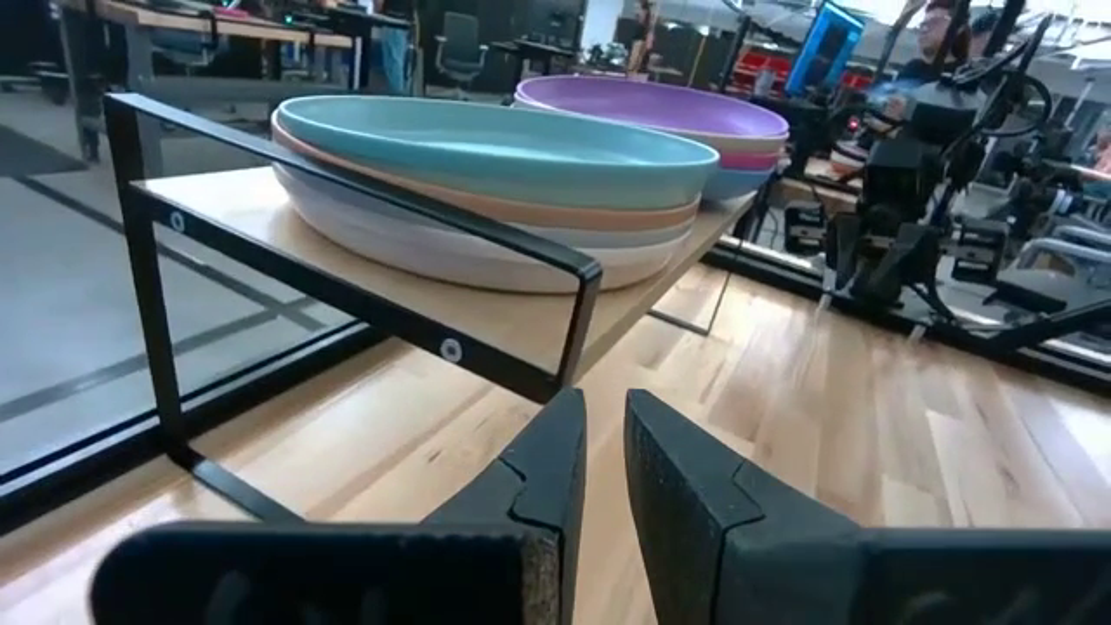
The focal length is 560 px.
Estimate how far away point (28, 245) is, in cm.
213.4
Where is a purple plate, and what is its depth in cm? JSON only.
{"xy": [696, 113], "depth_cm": 46.2}
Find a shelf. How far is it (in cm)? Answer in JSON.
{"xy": [228, 207], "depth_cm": 21.9}
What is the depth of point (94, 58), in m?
3.199
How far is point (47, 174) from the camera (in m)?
2.775
